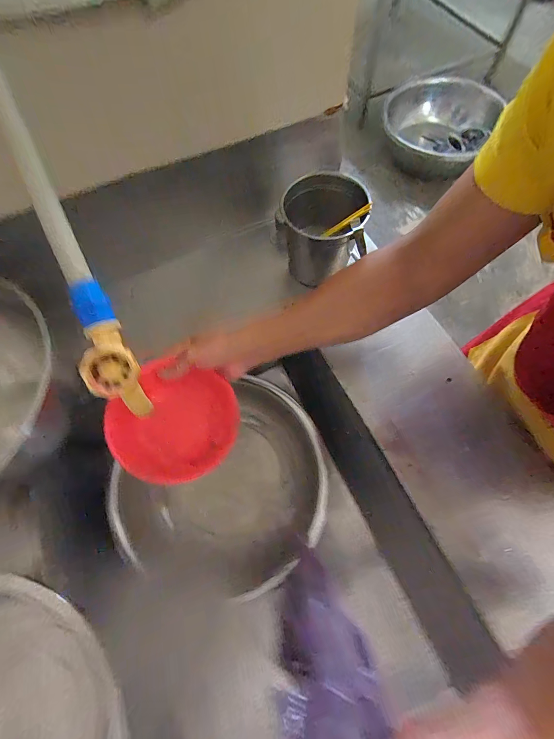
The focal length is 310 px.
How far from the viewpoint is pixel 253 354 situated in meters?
0.428

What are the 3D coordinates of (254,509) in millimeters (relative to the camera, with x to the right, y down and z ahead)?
(-41, 258, 577)

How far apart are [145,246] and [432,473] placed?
606mm

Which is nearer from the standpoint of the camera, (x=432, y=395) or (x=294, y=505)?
(x=432, y=395)

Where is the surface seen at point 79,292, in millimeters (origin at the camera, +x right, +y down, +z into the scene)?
(-172, -67, 272)

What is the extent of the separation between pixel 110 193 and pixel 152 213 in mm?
70

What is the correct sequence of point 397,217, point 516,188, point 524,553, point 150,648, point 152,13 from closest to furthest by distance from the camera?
1. point 516,188
2. point 152,13
3. point 524,553
4. point 150,648
5. point 397,217

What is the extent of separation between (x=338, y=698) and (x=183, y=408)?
35.8 centimetres

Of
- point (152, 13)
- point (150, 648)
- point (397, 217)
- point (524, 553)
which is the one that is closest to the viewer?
point (152, 13)

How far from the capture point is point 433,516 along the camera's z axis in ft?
1.402

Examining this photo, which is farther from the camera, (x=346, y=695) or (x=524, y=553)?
(x=524, y=553)

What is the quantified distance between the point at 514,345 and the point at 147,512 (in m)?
0.658

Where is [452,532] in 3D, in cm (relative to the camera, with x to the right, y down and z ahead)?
(23.6, 22.0, 42.0)

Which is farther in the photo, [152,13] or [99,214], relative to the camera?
[99,214]

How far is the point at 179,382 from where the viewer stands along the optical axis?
0.464m

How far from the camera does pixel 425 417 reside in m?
0.479

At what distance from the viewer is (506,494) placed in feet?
1.401

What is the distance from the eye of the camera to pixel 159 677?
0.442 metres

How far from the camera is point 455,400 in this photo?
47.9 centimetres

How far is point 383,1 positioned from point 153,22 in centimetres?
211.5

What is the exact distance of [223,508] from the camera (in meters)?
0.576

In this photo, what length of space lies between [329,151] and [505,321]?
43.2 centimetres

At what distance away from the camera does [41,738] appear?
35.8cm
